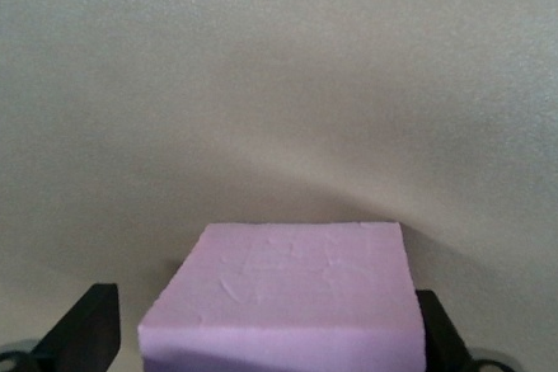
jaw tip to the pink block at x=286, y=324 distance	6.4 centimeters
